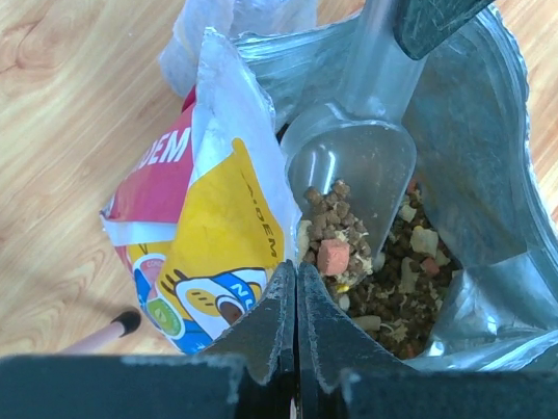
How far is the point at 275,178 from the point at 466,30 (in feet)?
0.404

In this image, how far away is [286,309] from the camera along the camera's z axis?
102 mm

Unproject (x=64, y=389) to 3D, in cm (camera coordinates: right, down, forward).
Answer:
(-1.6, 1.3, 3.3)

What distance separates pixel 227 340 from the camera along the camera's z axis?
0.085m

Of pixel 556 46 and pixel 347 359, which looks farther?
pixel 556 46

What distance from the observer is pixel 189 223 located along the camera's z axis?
0.210m

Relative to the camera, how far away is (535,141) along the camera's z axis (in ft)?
1.531

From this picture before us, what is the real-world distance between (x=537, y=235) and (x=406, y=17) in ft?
0.392

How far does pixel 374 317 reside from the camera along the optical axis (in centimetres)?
30.5

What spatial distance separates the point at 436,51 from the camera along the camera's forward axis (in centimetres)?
22.3

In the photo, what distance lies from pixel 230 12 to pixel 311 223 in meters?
0.120

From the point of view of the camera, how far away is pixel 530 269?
0.669 feet

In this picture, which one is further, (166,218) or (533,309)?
(166,218)

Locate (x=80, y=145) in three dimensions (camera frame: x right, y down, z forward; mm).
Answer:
(-181, -59, 421)

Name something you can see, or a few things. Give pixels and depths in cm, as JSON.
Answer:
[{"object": "pet food", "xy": [341, 240], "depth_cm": 20.9}, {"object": "bag", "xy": [217, 216], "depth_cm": 19.9}, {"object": "scoop", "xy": [352, 164], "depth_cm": 19.6}]

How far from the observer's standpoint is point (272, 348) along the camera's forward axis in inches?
3.15

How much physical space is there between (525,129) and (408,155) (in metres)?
0.051

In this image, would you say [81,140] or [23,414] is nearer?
[23,414]
